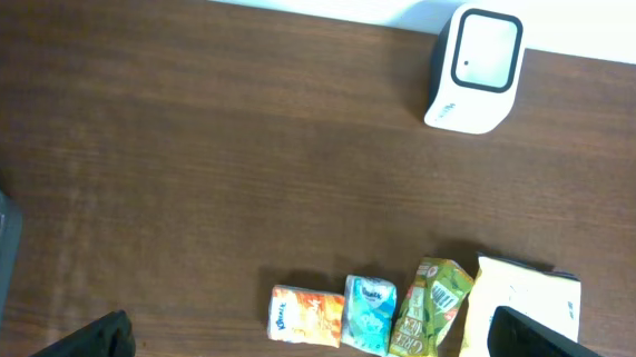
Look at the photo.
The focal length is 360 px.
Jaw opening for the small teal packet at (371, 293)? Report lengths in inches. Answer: 2.0 inches
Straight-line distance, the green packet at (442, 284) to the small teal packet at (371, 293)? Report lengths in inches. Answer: 2.8 inches
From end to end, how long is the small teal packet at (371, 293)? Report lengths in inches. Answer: 2.8 inches
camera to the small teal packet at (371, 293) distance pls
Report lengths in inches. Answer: 14.8 inches
